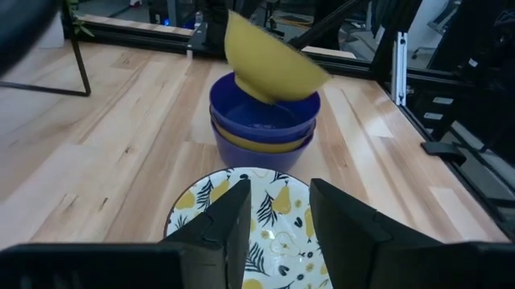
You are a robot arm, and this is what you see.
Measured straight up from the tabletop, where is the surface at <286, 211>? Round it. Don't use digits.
three centimetres

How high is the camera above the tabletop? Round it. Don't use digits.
twenty-one centimetres

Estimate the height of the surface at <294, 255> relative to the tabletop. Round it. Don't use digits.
two centimetres

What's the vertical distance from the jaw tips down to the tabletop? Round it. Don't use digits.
thirteen centimetres

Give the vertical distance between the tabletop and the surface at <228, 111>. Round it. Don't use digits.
five centimetres

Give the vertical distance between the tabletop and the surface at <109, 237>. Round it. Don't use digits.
zero centimetres

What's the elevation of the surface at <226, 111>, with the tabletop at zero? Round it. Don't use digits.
five centimetres

